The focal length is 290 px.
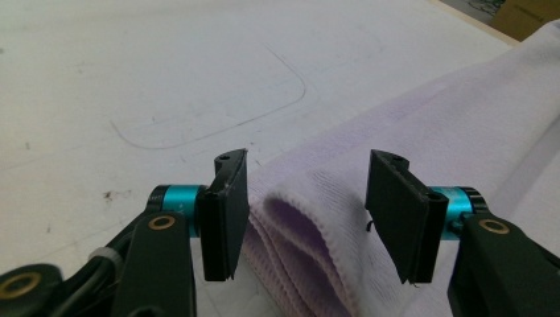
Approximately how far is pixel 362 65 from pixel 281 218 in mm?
226

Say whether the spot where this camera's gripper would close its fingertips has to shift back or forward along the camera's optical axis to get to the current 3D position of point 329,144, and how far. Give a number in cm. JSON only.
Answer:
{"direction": "forward", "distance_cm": 6.7}

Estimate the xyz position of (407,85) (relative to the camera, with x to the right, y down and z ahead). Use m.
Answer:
(0.119, -0.068, 0.267)

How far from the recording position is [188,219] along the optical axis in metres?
0.08

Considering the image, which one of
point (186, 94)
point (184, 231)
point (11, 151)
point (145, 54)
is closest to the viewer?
point (184, 231)

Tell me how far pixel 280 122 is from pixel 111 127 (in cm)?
10.7

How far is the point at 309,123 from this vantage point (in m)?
0.21

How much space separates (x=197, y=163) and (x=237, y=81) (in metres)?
0.09

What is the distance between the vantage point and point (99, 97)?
0.19 m

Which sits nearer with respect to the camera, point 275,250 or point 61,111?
point 275,250

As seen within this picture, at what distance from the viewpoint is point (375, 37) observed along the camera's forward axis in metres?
0.32

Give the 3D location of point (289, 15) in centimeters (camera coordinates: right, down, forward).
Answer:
(1.1, -16.1, 32.0)

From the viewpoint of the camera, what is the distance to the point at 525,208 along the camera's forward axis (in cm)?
19.1

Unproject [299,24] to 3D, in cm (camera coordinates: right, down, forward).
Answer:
(2.0, -14.4, 30.8)

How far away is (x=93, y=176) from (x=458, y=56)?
1.238 ft

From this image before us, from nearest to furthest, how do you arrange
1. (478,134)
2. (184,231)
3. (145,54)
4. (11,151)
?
(184,231) < (11,151) < (478,134) < (145,54)

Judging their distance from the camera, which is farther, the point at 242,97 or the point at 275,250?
the point at 242,97

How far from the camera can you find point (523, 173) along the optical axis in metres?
0.21

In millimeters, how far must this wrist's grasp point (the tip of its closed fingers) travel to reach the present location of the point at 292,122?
98

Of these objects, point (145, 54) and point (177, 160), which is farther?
point (145, 54)

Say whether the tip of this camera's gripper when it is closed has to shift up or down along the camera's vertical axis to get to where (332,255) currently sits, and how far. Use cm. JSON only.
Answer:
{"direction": "down", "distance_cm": 2.1}

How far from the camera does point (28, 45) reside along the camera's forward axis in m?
0.21

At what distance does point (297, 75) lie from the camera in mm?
245

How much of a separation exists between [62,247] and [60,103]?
100 mm

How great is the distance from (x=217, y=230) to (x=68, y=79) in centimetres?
19.2

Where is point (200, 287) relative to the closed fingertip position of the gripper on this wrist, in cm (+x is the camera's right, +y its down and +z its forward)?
(-4.5, 4.9, 1.2)

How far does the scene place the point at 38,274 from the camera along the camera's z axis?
52mm
